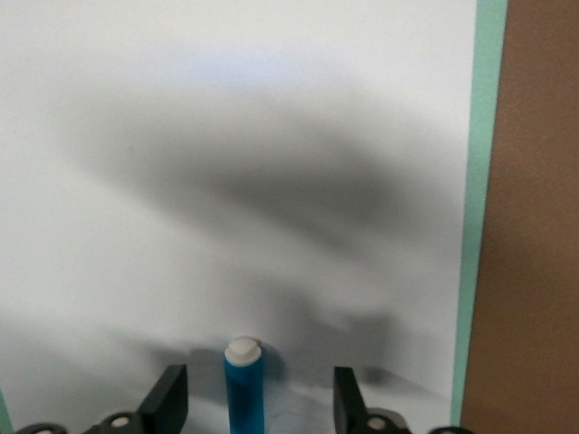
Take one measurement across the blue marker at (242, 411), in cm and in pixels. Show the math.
Actual span ≈ 1.4 cm
Edge pixels: (229, 412), (263, 411)
Apparent span = √((263 − 229)² + (412 − 411)²) = 34 px
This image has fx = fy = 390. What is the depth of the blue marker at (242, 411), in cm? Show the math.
Depth = focal length × actual span / apparent span = 390 × 1.4 / 34 = 16.1 cm
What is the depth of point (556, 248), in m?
0.151
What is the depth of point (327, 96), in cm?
13.9
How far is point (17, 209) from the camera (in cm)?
16.0
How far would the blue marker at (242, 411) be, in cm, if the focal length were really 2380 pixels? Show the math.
Depth = focal length × actual span / apparent span = 2380 × 1.4 / 34 = 98.0 cm
